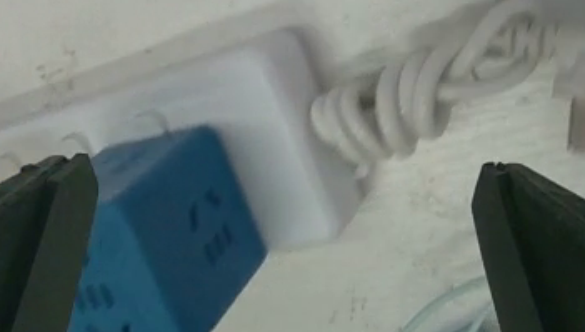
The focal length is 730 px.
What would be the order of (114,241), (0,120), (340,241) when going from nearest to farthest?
(114,241) → (340,241) → (0,120)

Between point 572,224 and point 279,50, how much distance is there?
0.588 feet

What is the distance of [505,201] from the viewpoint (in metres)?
0.130

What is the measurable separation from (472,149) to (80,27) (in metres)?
0.175

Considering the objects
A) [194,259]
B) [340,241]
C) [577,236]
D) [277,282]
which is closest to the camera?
[577,236]

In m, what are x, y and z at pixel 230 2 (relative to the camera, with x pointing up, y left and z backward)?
(0.064, 0.024, -0.280)

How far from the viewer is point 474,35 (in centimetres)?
24.2

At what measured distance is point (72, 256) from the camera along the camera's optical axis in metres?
0.142

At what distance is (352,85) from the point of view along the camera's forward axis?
0.874 feet

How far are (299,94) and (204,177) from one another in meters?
0.047

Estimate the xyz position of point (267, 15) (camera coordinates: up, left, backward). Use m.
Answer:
(0.058, 0.010, -0.277)

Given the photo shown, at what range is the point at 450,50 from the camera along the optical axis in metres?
0.247

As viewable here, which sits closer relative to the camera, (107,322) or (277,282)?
(107,322)

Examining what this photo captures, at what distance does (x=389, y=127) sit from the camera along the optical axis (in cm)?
24.7

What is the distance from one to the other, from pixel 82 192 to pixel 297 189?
13.7 centimetres

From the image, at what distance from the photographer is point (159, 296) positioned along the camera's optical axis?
0.238 m

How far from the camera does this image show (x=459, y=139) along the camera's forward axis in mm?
267

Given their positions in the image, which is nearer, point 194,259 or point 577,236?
point 577,236

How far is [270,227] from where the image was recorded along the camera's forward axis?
11.18 inches

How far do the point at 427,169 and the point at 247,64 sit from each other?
0.079 m

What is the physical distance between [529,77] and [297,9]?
8.8 cm

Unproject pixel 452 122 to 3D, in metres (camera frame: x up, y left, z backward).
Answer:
(0.016, -0.059, -0.266)

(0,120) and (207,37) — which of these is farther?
(0,120)
